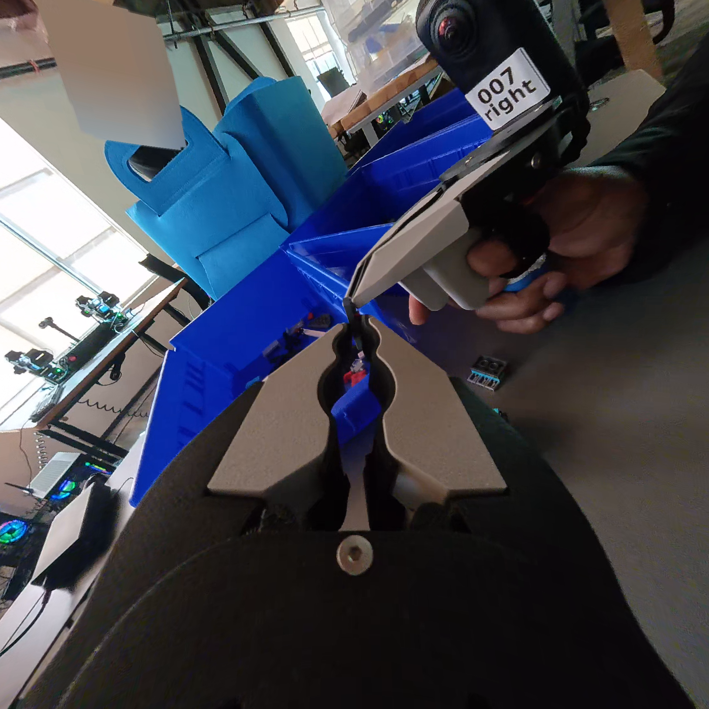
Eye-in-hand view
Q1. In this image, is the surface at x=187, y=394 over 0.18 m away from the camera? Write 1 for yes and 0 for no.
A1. 1

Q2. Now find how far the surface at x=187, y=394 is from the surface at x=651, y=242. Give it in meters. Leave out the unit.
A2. 0.428

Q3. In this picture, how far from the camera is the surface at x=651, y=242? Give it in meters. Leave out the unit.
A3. 0.190

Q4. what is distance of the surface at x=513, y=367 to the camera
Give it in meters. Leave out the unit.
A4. 0.230

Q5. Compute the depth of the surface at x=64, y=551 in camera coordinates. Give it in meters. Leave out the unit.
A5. 0.347

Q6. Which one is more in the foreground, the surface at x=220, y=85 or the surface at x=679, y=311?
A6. surface at x=679, y=311

